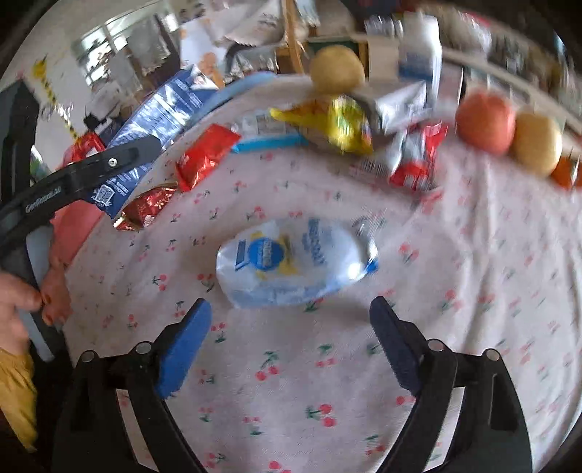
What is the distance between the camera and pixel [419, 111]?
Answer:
0.149 m
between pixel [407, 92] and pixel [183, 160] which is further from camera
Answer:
pixel [183, 160]
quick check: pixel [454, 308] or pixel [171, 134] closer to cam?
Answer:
pixel [454, 308]
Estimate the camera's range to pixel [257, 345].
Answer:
0.121 m
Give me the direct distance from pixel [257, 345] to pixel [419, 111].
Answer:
0.221 m
